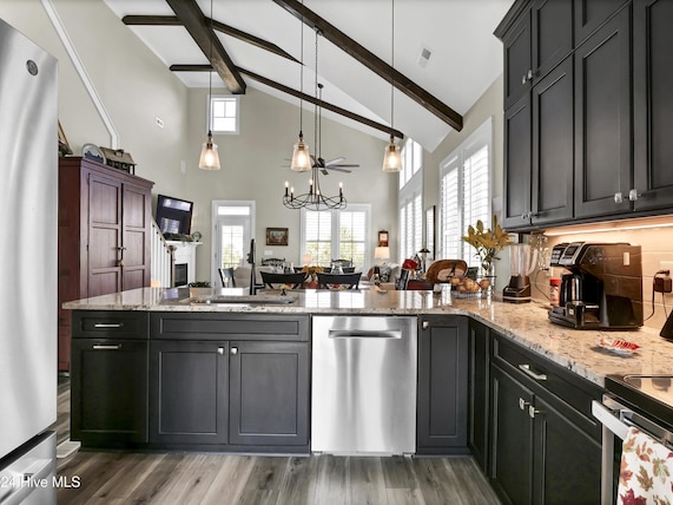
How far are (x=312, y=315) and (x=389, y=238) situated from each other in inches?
327

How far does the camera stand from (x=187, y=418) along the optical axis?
8.04 feet

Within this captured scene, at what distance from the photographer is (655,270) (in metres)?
1.75

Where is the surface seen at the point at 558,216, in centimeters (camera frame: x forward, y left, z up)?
(199, -109, 18)

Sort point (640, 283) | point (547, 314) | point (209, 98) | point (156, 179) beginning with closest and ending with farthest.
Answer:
point (640, 283) → point (547, 314) → point (156, 179) → point (209, 98)

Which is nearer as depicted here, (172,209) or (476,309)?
(476,309)

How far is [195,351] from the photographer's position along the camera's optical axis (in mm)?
2433

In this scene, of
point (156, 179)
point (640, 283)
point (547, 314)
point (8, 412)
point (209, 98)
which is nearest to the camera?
point (8, 412)

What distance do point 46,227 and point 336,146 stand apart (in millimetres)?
9727

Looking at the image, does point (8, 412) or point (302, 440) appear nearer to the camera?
point (8, 412)

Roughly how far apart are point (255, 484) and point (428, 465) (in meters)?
0.98

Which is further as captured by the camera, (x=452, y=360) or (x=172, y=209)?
(x=172, y=209)

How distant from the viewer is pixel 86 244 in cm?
469

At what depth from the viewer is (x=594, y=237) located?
223 cm

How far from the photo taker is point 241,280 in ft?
24.5

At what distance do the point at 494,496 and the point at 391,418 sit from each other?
2.11 feet

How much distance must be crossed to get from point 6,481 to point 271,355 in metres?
1.43

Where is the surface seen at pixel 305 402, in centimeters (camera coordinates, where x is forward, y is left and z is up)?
(242, 18, -88)

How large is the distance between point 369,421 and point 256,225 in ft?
27.8

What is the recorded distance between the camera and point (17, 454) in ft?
3.66

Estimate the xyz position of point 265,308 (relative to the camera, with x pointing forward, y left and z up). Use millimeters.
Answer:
(2388, 404, -322)

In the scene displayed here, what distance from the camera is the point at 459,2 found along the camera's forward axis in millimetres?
3045

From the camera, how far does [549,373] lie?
143 cm
